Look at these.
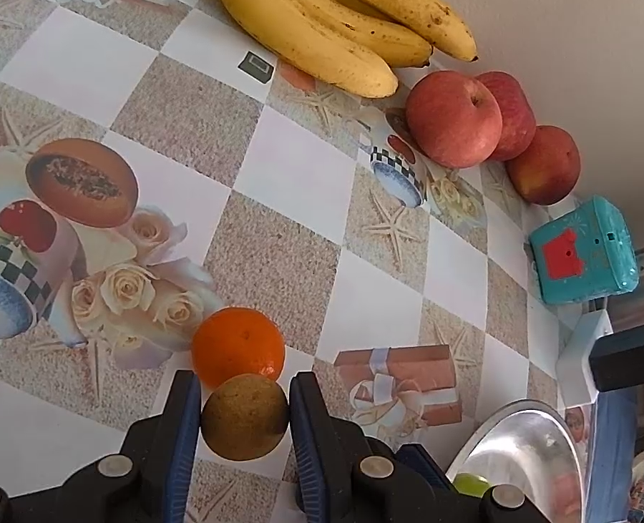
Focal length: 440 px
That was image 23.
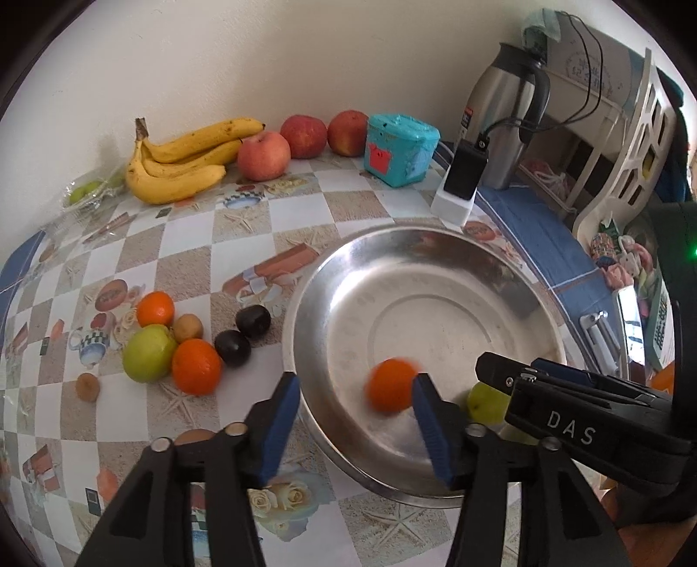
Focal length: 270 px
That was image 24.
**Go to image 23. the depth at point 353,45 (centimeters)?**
25.7 cm

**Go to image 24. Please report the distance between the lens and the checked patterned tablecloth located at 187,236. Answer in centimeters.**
24.5 cm

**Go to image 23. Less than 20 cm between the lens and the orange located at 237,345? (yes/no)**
yes

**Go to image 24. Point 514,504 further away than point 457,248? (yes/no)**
no

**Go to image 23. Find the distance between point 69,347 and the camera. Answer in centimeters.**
14.5 cm

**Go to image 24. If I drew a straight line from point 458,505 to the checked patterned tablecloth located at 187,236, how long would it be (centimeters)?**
33.4 cm

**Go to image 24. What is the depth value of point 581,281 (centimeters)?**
28.5 cm

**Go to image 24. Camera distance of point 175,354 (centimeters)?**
15.2 cm

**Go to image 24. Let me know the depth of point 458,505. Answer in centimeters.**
11.5 cm

